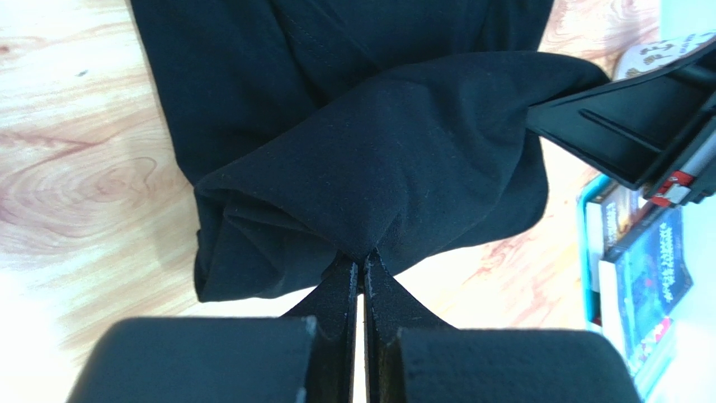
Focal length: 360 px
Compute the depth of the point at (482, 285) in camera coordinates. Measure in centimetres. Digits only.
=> 33.7
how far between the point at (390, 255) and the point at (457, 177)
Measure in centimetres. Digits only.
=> 5.4
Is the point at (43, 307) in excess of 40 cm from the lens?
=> no
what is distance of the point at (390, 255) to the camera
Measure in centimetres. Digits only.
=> 17.5
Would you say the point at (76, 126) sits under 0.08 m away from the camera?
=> no
